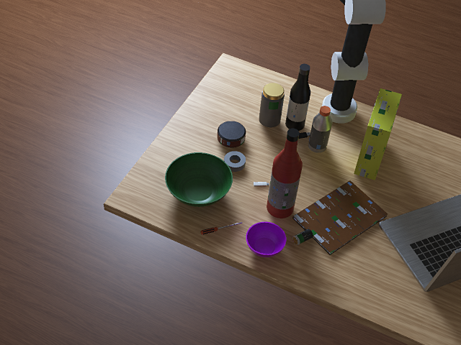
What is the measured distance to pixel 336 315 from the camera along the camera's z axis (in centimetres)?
249.2

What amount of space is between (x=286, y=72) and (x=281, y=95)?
4.401ft

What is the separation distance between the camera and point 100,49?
337.5 centimetres

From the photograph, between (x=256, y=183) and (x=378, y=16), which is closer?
(x=378, y=16)

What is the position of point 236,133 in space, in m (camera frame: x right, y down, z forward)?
(0.018, -0.116, 2.046)

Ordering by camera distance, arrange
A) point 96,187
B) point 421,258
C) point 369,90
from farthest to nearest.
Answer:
point 369,90 > point 96,187 > point 421,258

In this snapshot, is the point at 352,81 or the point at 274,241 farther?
the point at 352,81

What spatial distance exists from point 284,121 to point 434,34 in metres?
1.797

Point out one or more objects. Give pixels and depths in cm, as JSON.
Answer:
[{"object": "battery", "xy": [302, 236], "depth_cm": 182.7}, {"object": "box", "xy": [377, 134], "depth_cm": 186.7}]

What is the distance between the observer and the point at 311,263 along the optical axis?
1803 mm

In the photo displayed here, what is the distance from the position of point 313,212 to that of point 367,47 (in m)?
1.824

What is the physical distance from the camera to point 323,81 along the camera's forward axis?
3.309m

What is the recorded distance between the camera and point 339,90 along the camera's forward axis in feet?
6.802

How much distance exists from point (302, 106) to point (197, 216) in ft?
1.521

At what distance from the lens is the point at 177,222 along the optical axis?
186.6cm

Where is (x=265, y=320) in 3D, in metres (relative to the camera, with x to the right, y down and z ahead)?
(0.125, 0.529, 2.464)

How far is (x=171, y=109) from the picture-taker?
3.132 metres

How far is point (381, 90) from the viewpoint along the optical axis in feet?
6.404
